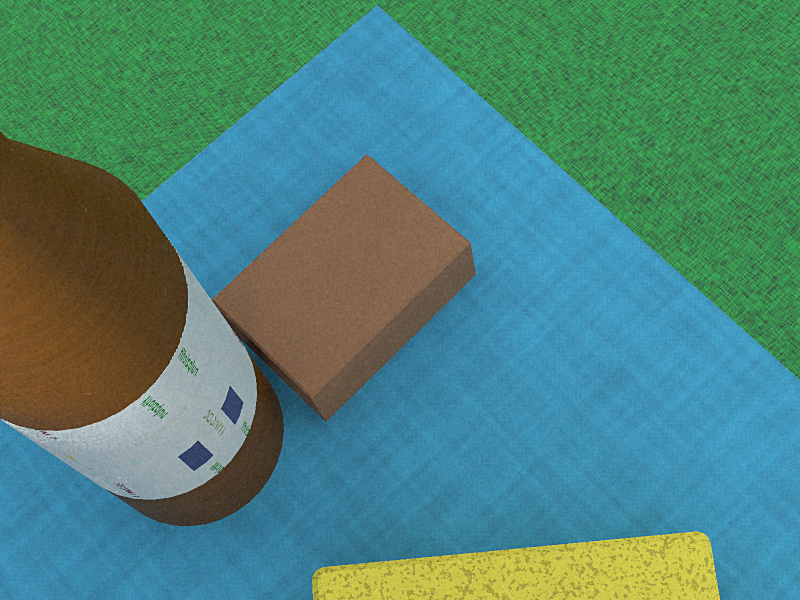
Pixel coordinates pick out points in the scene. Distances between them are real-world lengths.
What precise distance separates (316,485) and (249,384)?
5.4 centimetres

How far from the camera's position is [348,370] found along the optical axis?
1.294 ft

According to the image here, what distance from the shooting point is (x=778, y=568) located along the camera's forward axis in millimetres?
379

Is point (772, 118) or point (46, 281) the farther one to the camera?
point (772, 118)

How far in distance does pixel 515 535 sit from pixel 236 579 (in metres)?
0.088

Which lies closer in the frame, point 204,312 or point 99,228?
point 99,228

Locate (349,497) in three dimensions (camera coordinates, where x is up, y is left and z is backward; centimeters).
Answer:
(-6.3, 1.6, -40.2)

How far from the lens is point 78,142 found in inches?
50.92

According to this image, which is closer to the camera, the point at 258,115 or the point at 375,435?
the point at 375,435

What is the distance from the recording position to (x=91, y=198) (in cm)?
26.9

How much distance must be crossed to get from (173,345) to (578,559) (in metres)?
0.134

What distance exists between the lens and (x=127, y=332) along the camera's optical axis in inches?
10.92

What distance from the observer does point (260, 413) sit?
1.249ft

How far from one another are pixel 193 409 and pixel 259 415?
2.13 inches

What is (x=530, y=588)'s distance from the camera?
35.6 centimetres

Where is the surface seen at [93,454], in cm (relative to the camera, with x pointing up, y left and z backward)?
(-3.9, 7.7, -31.9)

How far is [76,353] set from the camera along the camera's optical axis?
0.889 ft
